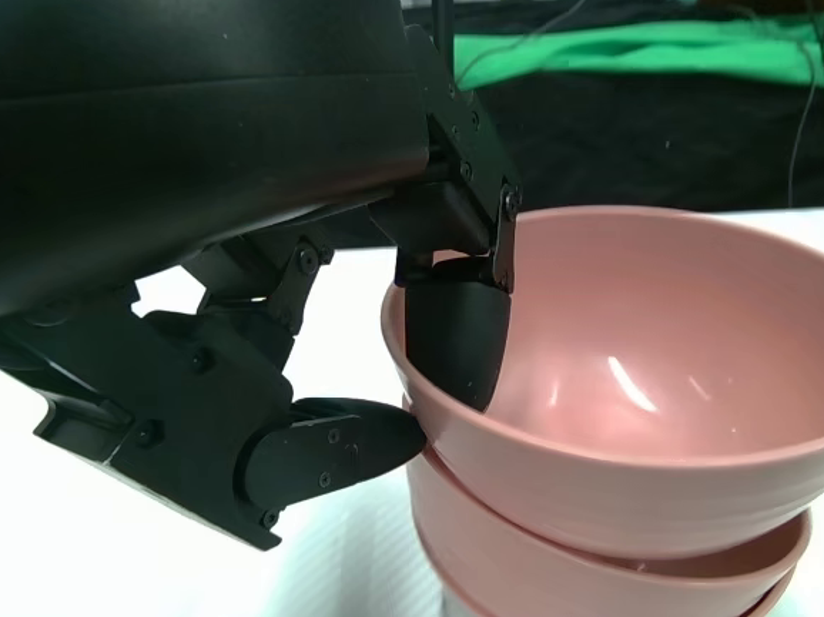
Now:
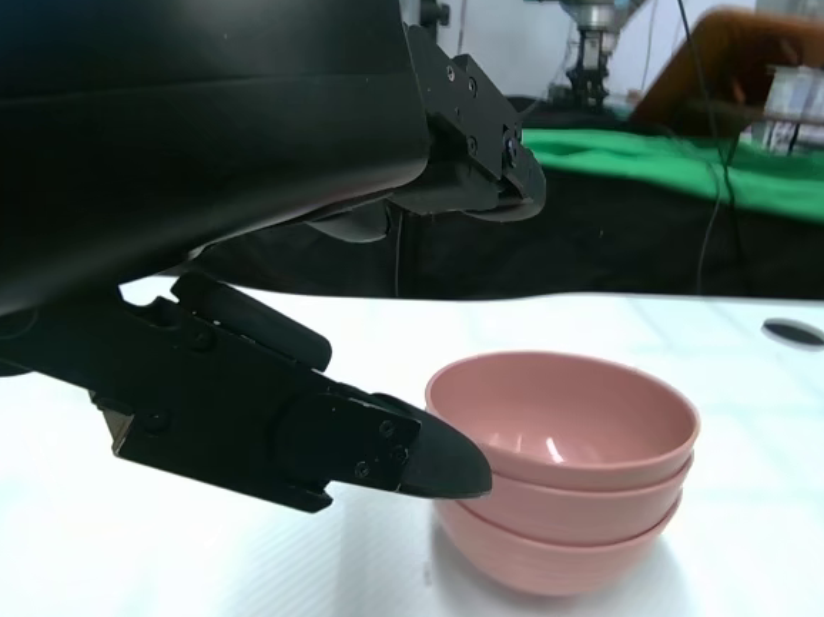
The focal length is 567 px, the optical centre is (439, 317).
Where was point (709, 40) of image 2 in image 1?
out of view
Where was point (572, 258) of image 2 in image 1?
[635, 176]
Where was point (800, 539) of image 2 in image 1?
out of view
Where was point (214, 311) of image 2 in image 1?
on the gripper
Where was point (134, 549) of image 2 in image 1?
[101, 579]
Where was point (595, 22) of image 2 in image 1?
out of view
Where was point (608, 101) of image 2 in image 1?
out of view
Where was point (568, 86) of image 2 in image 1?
out of view
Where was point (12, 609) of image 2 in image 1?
out of view
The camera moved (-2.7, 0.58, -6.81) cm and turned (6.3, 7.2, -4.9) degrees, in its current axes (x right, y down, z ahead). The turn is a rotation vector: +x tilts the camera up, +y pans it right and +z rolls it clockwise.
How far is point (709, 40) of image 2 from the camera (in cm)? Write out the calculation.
In image 1: out of view, so can't triangulate
Estimated depth ≈ 92.7 cm
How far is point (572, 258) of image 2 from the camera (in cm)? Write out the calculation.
In image 1: (635, 176)
Lens distortion: small
With the camera's turn undone = (635, 176) rotated by (-6.3, -7.2, 4.9) degrees = (563, 258)
Disparity in x = 563 − 572 = -9 px, too small to triangulate
Estimated depth ≈ 82.3 cm
